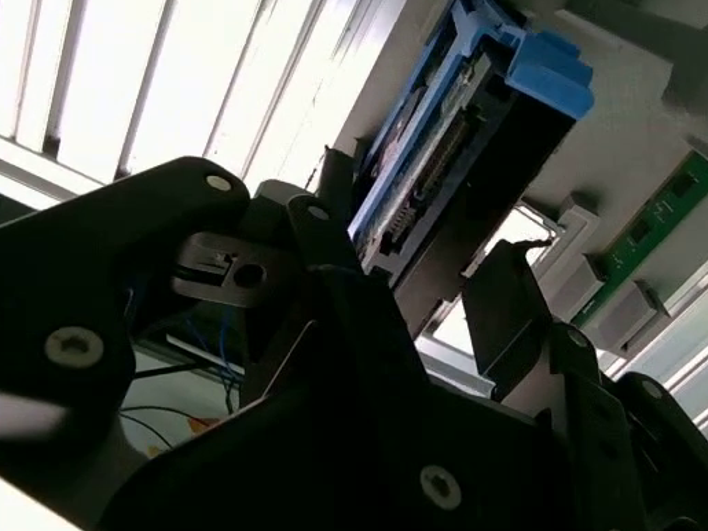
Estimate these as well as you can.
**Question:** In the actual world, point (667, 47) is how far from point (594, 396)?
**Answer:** roughly 9.7 cm

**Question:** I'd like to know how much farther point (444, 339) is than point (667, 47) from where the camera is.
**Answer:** roughly 20.6 cm

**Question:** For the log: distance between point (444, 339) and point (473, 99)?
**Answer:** roughly 24.5 cm

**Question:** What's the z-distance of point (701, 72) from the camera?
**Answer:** roughly 11.6 cm

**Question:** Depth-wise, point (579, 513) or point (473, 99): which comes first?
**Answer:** point (579, 513)

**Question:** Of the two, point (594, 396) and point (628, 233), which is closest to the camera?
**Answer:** point (594, 396)

